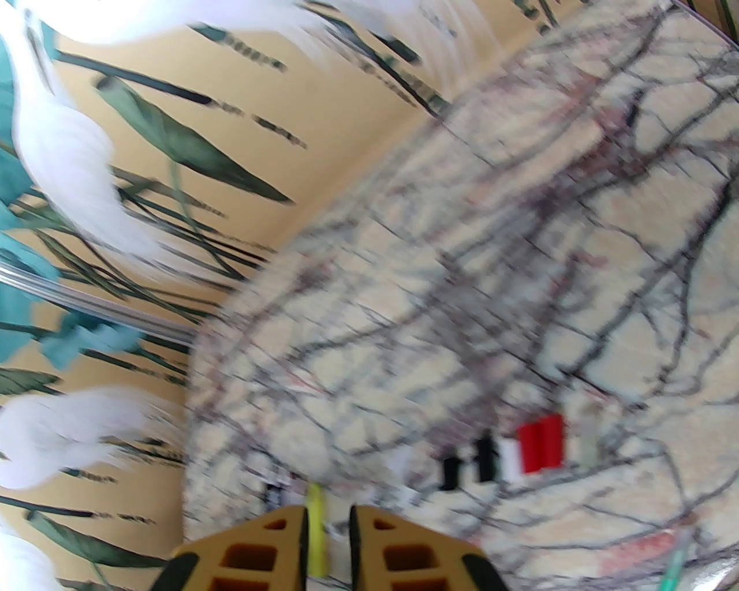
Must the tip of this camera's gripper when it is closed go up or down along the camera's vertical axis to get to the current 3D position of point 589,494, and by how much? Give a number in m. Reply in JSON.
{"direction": "down", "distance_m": 0.083}

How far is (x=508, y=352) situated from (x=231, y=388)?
19.51 inches

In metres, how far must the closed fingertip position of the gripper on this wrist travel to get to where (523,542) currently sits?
0.223

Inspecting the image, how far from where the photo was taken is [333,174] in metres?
0.554

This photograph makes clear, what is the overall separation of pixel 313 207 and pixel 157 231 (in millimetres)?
283

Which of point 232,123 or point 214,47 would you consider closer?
point 214,47

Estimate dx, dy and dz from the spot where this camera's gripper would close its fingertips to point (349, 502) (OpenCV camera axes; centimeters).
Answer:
(1.4, 16.0, 27.0)

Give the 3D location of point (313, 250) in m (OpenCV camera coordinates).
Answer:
(-0.029, -0.070, 0.564)

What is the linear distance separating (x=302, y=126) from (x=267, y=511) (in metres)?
0.504

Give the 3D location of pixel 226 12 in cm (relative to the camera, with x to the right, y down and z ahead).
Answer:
(-12.0, -32.1, 32.8)

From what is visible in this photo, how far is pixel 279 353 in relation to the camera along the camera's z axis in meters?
0.553

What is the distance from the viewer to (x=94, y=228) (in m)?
0.607

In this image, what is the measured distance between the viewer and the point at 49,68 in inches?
12.86

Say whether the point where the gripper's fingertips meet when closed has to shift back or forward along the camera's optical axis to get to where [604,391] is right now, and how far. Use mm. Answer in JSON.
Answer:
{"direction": "forward", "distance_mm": 118}

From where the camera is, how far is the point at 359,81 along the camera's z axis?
42.4 centimetres

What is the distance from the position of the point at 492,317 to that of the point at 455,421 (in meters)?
0.091

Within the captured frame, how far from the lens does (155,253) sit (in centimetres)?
68.3

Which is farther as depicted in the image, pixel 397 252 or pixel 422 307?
pixel 397 252

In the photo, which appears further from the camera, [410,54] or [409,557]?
[410,54]

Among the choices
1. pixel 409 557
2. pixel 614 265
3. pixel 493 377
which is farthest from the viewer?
pixel 493 377

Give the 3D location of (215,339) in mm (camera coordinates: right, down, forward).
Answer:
(-241, 82, 769)

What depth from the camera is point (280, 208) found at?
60.9cm

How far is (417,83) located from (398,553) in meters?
0.491

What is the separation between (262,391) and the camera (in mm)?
559

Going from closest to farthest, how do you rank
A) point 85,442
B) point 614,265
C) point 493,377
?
1. point 614,265
2. point 493,377
3. point 85,442

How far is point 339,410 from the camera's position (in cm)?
41.8

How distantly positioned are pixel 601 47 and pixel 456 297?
32.1 cm
